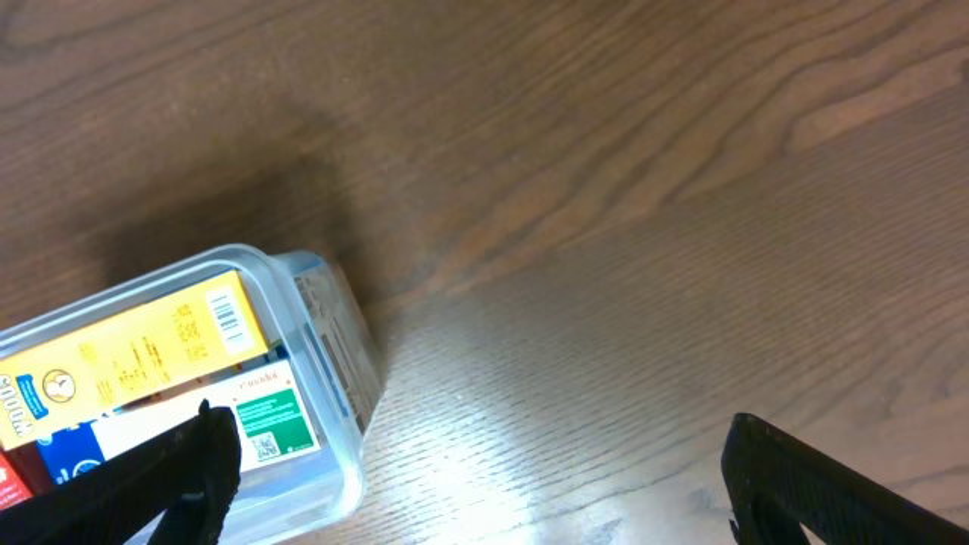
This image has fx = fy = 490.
Operator: Figure out whether the yellow box at <190, 333> lies left or right of the hand.
a: right
b: left
Robot: b
Operator: What's the straight-line gap from fingertip to the container at <300, 492>?
a: 5.5 in
b: 8.1 in
Robot: b
Operator: If we only count the gripper's forward direction, how far is the yellow box at <190, 333> from the fingertips?
a: 7.8 in
b: 4.5 in
c: 23.0 in
d: 13.4 in
Robot: b
